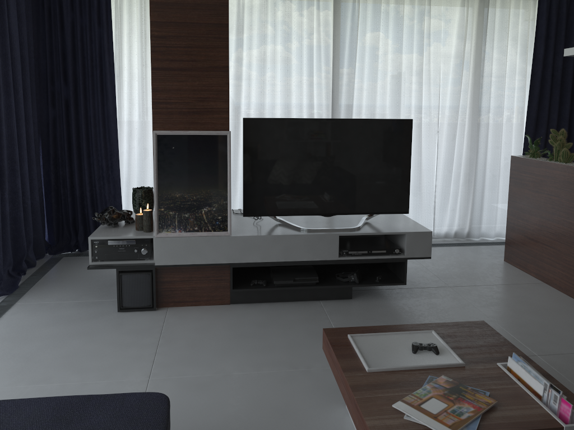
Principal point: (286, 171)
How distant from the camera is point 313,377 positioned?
99.4 inches

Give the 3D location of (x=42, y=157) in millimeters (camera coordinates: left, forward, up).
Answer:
(2221, 4504, 126)

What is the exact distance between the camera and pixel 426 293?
12.1 ft

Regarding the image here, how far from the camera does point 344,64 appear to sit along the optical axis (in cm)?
485

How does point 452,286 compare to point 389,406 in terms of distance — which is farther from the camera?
point 452,286

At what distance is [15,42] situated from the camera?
3.84 meters

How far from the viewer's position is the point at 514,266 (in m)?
4.33

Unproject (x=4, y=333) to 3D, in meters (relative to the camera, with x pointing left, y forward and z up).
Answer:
(1.69, 2.96, -0.98)

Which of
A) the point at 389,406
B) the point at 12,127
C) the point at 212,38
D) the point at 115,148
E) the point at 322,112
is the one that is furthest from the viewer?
the point at 322,112

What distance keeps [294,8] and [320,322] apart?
2.99 m

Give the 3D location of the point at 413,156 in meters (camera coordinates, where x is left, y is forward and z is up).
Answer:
(-1.29, 5.04, 0.15)

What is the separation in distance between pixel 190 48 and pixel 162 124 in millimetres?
520

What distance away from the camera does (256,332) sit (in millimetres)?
3022

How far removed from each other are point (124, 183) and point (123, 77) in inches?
39.3

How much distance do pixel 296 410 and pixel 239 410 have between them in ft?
0.85

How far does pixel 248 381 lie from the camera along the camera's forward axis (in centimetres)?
248

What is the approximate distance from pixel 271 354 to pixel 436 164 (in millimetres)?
3023

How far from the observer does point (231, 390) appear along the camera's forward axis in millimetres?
2397

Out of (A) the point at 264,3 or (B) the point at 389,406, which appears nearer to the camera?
(B) the point at 389,406

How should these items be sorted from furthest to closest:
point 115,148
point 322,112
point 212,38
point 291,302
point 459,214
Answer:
point 459,214 > point 322,112 > point 115,148 > point 291,302 > point 212,38

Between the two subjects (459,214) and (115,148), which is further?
(459,214)

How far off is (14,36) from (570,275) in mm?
4565

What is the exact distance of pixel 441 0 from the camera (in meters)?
4.88
